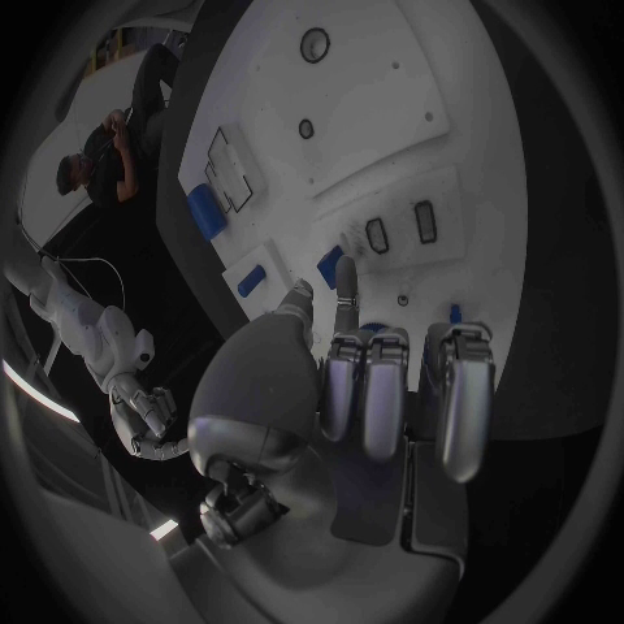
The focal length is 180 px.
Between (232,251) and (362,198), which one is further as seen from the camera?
(232,251)

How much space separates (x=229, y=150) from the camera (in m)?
0.131

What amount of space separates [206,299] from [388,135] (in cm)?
57.9

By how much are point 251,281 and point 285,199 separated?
0.088 metres

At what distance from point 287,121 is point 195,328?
1272mm

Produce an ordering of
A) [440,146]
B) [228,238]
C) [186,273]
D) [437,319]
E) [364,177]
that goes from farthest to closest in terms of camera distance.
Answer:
[186,273], [228,238], [437,319], [364,177], [440,146]

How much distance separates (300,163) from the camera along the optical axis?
4.79 inches

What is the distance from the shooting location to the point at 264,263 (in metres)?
0.210

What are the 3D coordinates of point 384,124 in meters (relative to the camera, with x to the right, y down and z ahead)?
(0.042, -0.093, 0.079)

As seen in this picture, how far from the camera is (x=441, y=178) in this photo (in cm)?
7.9

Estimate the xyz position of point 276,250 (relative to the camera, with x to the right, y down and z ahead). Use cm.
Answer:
(-4.6, -6.0, 20.3)

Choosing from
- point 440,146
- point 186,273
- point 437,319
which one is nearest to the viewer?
point 440,146

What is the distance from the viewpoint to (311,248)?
7.00 inches

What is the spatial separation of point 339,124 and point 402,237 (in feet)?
0.255

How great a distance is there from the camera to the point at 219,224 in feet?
0.688

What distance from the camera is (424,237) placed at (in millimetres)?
106

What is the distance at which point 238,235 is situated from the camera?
22.7 cm

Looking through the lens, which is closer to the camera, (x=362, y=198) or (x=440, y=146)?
(x=440, y=146)

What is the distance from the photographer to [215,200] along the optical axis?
20.2 centimetres

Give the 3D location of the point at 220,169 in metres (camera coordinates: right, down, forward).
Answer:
(-0.103, -0.125, 0.152)

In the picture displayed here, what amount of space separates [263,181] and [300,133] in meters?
0.063

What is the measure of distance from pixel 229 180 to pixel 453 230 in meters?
0.207

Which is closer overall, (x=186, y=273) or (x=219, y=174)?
(x=219, y=174)
